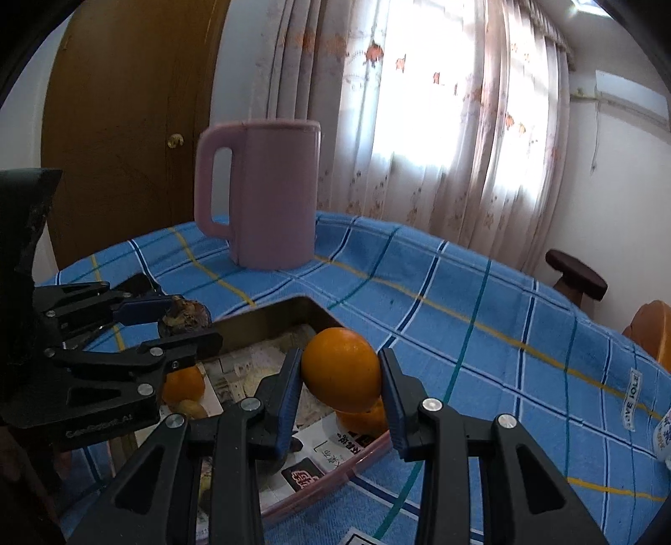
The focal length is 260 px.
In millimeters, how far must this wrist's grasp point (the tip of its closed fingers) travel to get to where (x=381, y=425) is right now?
66

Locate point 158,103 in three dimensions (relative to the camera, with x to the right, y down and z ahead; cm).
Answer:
(-65.7, -67.8, 57.7)

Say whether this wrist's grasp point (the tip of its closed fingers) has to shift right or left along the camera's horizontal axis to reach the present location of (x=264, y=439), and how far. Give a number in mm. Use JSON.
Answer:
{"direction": "left", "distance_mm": 23}

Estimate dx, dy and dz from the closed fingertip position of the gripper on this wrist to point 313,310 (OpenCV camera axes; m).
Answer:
(-0.024, -0.016, 0.111)

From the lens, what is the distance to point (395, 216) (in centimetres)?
117.1

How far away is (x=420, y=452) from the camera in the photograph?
0.205 feet

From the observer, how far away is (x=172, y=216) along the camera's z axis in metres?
0.847

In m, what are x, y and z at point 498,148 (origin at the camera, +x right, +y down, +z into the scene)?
(0.929, -0.813, 1.112)

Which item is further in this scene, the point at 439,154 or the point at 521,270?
the point at 521,270

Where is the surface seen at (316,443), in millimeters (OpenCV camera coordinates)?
(-15, 110, 159)

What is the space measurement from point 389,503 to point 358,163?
1037mm

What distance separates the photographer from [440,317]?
0.302 meters

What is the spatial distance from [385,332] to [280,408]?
0.691 feet

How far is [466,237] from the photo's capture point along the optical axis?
4.463 feet

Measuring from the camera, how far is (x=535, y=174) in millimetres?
1378

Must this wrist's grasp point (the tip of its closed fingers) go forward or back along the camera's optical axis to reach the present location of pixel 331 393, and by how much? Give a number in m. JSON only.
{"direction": "back", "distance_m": 0.029}

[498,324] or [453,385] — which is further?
[498,324]

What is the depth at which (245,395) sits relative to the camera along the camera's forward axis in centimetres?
18.6

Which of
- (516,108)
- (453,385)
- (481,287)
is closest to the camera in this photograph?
(453,385)

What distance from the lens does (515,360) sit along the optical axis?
0.800ft

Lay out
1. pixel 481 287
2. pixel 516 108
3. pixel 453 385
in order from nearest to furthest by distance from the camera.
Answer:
pixel 453 385 < pixel 481 287 < pixel 516 108

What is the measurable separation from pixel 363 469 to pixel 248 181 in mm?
341

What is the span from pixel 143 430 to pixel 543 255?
2.573 metres

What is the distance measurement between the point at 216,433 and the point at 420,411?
64 mm

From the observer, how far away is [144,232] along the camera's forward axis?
0.793m

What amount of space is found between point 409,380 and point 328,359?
0.033 meters

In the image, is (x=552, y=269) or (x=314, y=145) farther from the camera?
(x=552, y=269)
